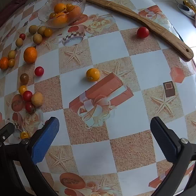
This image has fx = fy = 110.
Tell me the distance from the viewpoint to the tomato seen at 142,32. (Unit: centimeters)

17 centimeters

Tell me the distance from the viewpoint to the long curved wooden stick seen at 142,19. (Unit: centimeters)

19 centimeters

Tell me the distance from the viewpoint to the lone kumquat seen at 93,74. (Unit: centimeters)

16 centimeters

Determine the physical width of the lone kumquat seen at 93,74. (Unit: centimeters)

2 centimeters

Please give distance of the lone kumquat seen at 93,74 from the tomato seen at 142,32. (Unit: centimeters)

12 centimeters

